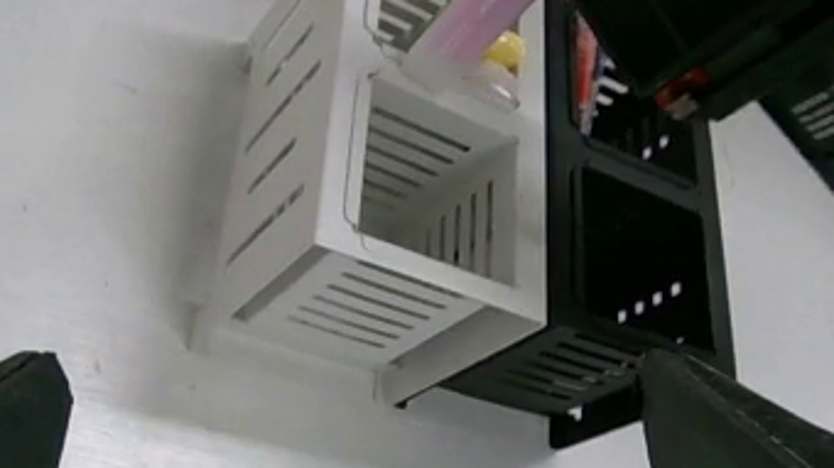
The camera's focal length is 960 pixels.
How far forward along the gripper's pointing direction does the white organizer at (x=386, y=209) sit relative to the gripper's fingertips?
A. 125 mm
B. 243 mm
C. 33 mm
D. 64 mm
B
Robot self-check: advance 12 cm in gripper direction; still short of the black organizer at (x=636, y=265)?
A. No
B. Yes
B
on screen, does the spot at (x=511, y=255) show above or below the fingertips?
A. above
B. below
A
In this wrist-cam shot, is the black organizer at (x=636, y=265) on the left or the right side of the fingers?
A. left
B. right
B
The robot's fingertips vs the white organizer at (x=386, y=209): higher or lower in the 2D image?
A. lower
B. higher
A
